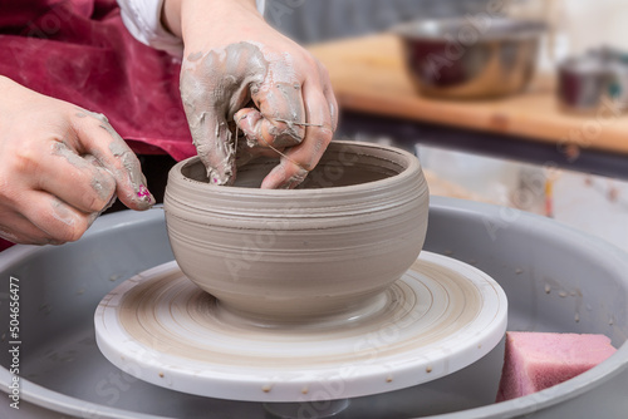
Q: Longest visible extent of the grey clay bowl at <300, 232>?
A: It comes to about 15.1 cm.
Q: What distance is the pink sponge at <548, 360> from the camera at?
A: That's 69.6 cm.
